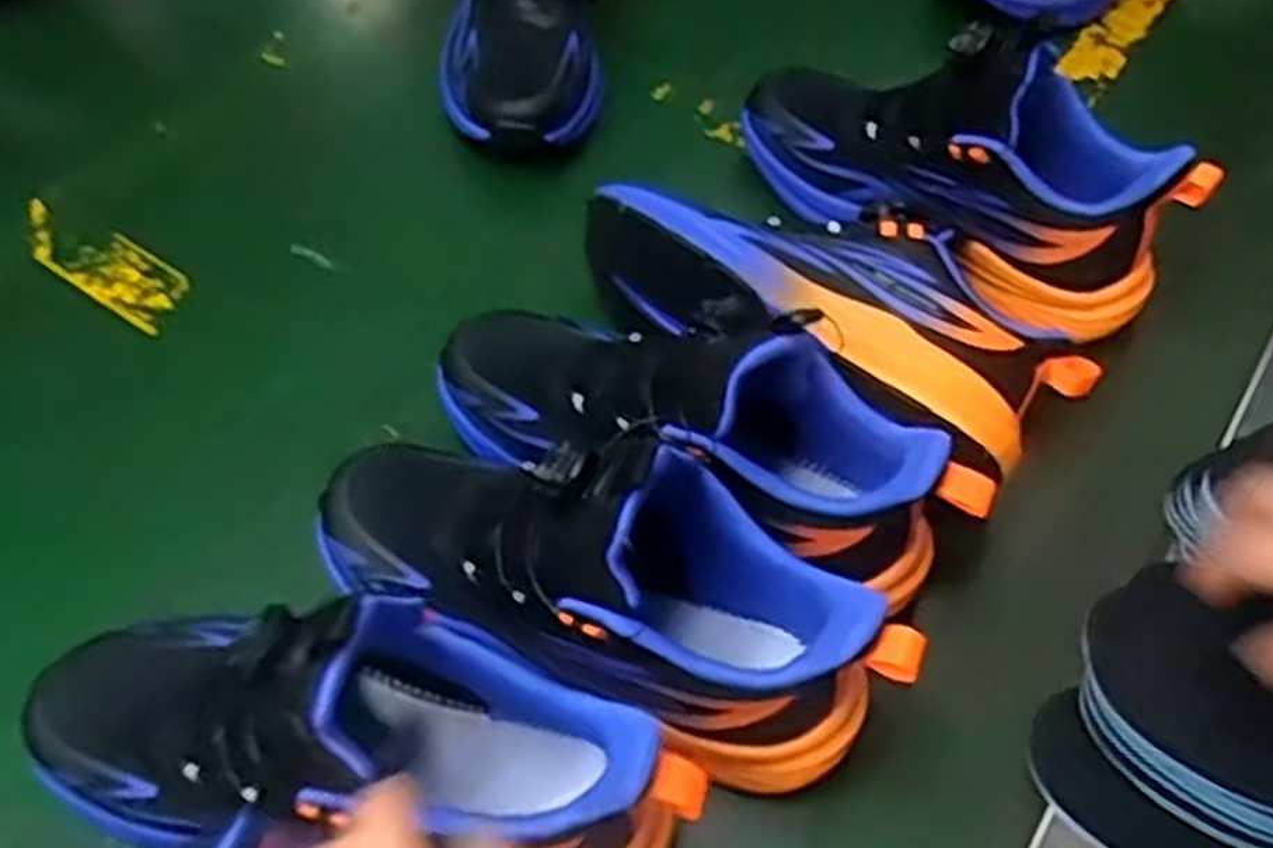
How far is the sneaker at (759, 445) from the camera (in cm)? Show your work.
Opposite edges: (443, 346), (932, 533)
Real size across the view ≈ 23.0 cm
Size in the image = sqrt((932 - 443)^2 + (533 - 346)^2) = 524 px
Focal length ≈ 1120 px
Distance from the camera = focal length * real size / size in the image = 1120 * 23.0 / 524 = 49.2 cm
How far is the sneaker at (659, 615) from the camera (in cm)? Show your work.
Opposite edges: (348, 458), (864, 723)
Real size across the view ≈ 23.2 cm
Size in the image = sqrt((864 - 348)^2 + (723 - 458)^2) = 580 px
Distance from the camera = focal length * real size / size in the image = 1120 * 23.2 / 580 = 44.8 cm
